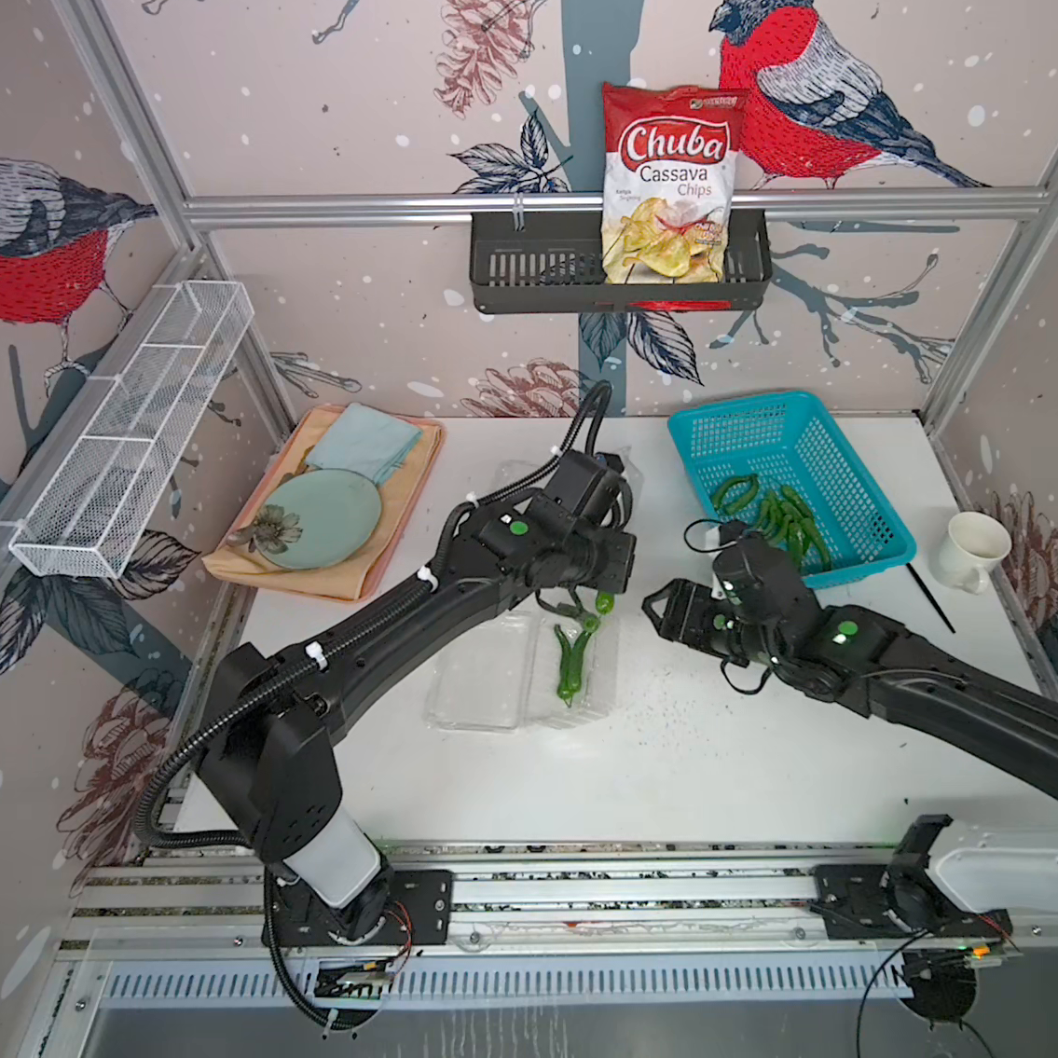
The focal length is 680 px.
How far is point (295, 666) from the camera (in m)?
0.455
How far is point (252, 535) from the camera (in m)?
1.043
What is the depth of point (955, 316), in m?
1.106
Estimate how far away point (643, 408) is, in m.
1.253
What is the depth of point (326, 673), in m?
0.455
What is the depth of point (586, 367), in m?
1.183
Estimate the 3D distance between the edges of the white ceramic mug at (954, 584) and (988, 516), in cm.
11.1
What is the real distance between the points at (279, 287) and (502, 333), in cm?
35.6
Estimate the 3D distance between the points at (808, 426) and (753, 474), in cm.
11.8
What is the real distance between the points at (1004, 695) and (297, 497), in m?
0.990
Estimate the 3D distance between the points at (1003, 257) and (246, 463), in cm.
126.1
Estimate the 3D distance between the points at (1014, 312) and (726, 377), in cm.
44.5
